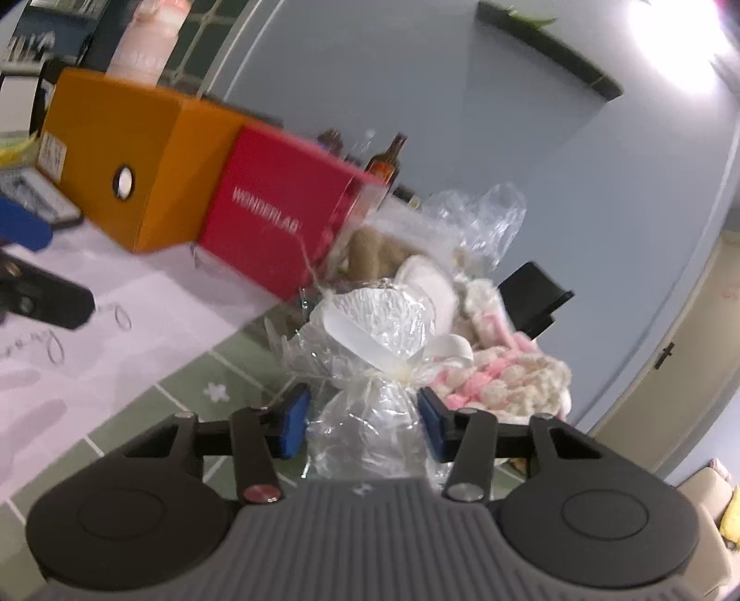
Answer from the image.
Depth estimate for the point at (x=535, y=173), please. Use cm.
Around 103.2 centimeters.
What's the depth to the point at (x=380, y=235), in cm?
Around 24.5 centimeters.
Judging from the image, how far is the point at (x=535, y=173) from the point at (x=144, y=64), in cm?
Around 116.5 centimeters.
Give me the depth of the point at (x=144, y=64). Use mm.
Around 270 millimeters.
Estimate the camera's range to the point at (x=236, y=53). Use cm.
Around 106.9 centimeters.
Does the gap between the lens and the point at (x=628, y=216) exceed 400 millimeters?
Yes.
